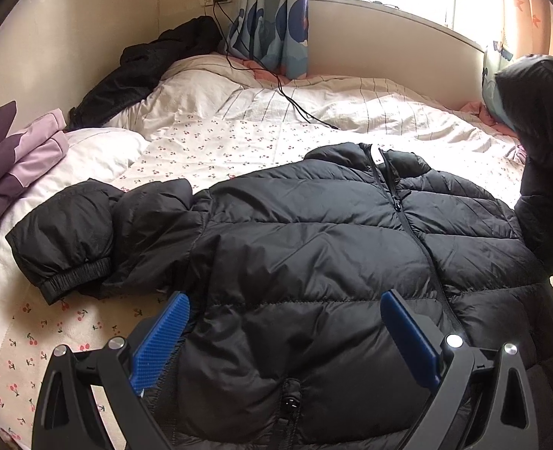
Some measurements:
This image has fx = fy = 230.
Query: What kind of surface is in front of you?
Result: It is a bed covered with a pale sheet that has a small red print.
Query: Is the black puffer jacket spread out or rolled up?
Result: It is spread out, with a sleeve reaching out to the left.
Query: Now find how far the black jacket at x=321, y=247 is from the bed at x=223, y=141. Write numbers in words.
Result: thirty-nine centimetres
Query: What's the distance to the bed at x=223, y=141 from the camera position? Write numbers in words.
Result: forty-nine centimetres
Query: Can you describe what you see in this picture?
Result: A black quilted puffer jacket lies across a bed with pale printed bedding, with other folded or bunched fabrics and patterned curtains behind it, and two black gripper fingers with blue pads show at the bottom.
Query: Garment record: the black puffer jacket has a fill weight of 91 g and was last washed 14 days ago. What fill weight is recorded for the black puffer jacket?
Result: 91 g
